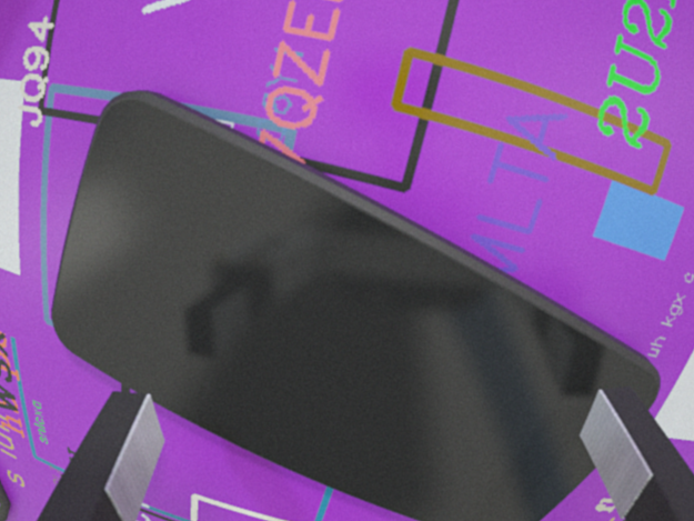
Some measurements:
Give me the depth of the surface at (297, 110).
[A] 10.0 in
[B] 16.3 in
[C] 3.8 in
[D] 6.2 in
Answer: [C]
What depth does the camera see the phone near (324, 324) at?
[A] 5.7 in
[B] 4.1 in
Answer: [B]
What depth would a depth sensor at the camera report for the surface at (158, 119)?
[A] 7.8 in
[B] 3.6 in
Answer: [B]
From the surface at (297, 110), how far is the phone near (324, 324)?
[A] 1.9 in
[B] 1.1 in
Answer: [A]
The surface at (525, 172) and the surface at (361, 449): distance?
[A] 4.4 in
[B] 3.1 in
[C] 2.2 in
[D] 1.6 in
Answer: [B]
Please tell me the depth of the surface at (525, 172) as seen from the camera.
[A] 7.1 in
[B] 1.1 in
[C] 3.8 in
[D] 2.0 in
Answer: [C]
